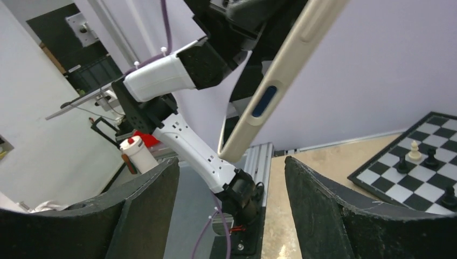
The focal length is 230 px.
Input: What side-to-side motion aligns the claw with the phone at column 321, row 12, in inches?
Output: right by 1.3 inches
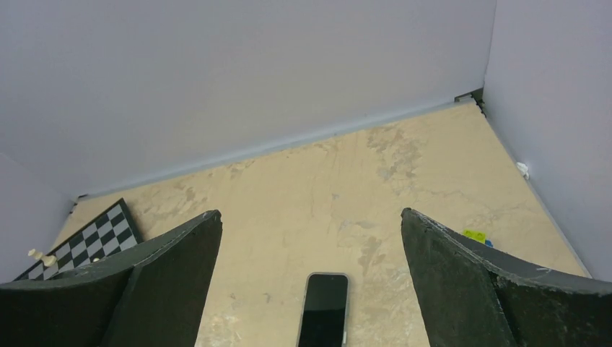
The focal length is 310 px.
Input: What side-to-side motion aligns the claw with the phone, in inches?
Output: right by 1.0 inches
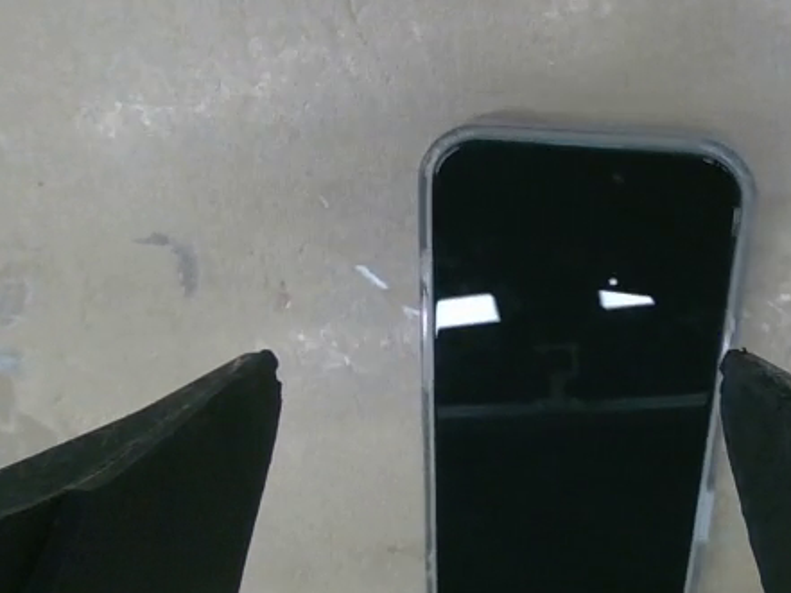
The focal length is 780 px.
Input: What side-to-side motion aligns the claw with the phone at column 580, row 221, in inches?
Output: right by 0.8 inches
